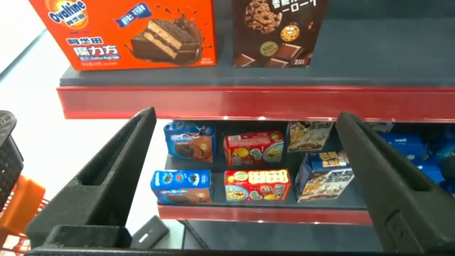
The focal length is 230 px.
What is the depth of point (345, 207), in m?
0.55
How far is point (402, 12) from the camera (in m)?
0.35
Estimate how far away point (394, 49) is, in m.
0.29
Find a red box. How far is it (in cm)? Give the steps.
Pixel: (250, 185)
Edges: (225, 186), (290, 184)
Span in pixels = √((290 − 225)² + (186 − 184)²) = 65 px
Physical span ≈ 14.7 cm
Distance = focal length × physical span ÷ span in pixels = 230 × 14.7 ÷ 65 = 52.0 cm
